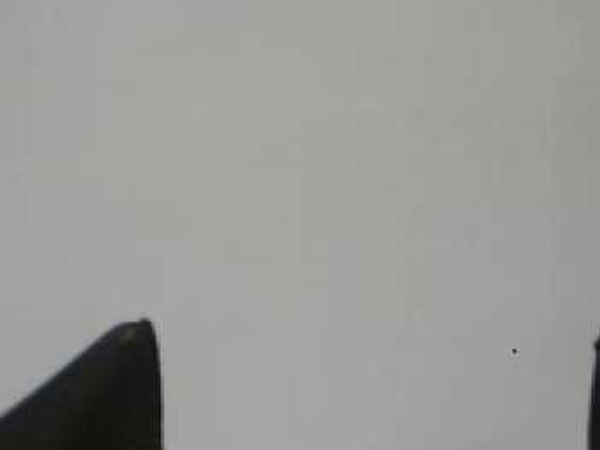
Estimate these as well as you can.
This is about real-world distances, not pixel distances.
How far apart, point to point, are pixel [212, 91] and pixel [590, 146]?
Answer:
Approximately 22.5 centimeters
How far apart, point to point, are pixel [436, 308] and pixel [296, 190]?
Answer:
Approximately 10.3 centimeters
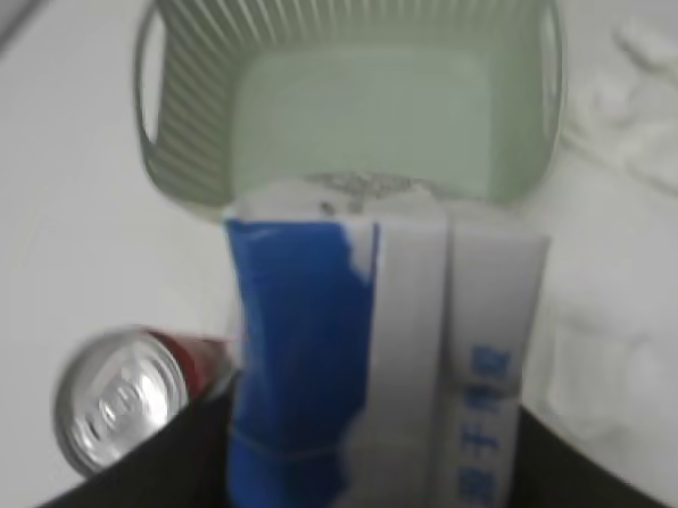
How far apart, point to point, are pixel [623, 423] and pixel [58, 82]?
Answer:
Approximately 44.8 centimeters
How far apart, point to point, are pixel [174, 502] and pixel [502, 434]?
Answer:
Approximately 4.5 centimeters
